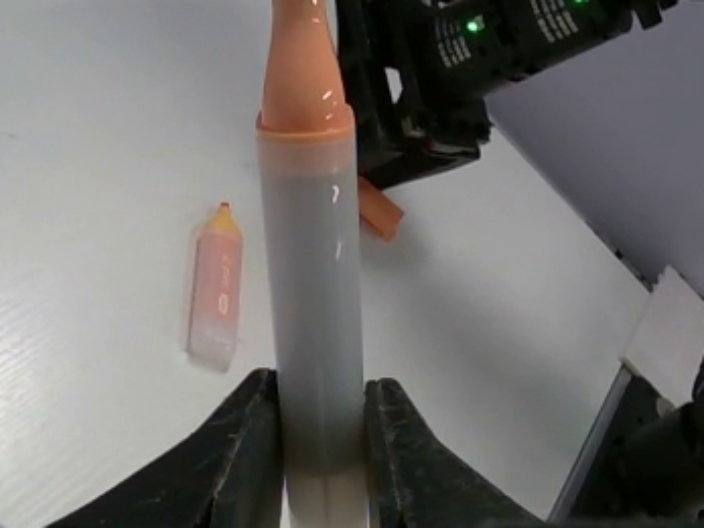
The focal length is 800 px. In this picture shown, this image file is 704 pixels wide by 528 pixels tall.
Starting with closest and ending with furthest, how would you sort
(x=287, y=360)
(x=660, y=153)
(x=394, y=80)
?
1. (x=287, y=360)
2. (x=394, y=80)
3. (x=660, y=153)

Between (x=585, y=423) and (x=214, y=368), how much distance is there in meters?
0.28

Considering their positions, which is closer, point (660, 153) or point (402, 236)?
point (402, 236)

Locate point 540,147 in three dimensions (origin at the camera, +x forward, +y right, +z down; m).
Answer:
(0.774, 0.183, -0.112)

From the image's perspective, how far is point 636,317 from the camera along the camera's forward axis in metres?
0.68

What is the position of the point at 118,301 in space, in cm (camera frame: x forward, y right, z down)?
(37.9, -11.1, 1.8)

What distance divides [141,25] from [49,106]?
0.12m

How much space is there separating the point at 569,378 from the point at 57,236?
1.179ft

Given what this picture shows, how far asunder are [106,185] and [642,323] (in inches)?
17.94

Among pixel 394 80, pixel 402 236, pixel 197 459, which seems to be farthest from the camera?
pixel 394 80

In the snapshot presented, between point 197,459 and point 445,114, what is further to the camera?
point 445,114

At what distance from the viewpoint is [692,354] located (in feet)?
2.24

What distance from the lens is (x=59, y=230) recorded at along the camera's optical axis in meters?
0.38

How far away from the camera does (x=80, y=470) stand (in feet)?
1.04

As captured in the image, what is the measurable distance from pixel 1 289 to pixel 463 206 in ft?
1.20

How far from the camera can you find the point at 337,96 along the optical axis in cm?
11.1

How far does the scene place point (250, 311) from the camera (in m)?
0.42

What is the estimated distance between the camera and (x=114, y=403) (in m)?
0.35

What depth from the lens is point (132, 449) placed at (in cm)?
33.7

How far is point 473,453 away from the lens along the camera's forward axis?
1.505 ft

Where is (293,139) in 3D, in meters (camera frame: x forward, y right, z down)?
(0.109, -0.008, -0.017)

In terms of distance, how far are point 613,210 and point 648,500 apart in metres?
0.34

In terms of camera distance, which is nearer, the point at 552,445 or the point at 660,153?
the point at 552,445
